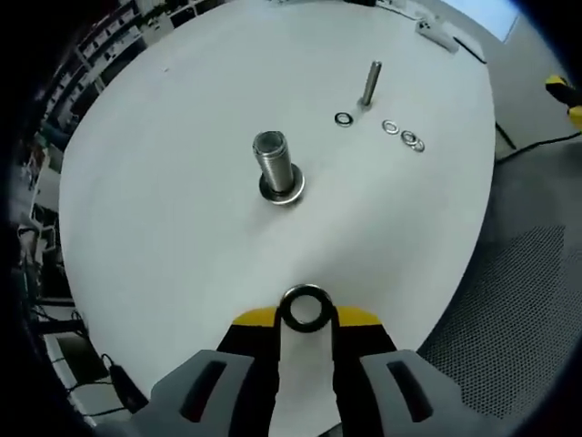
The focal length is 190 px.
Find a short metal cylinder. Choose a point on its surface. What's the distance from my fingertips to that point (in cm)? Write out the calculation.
Where the fingertips would meet: at (299, 297), depth: about 12.4 cm
Short metal cylinder: at (269, 145), depth: about 10.2 cm
Ahead = object depth - fingertip depth = 10.2 - 12.4 = -2.2 cm
Right of the fingertips: about -1.7 cm
Down from the fingertips: about -9.4 cm
Distance = sqrt(ahead^2 + right^2 + down^2) = sqrt((-2.2)^2 + (-1.7)^2 + (-9.4)^2) = 9.8 cm
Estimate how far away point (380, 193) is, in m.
0.162
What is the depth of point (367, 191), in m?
0.162
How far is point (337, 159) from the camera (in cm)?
16.9
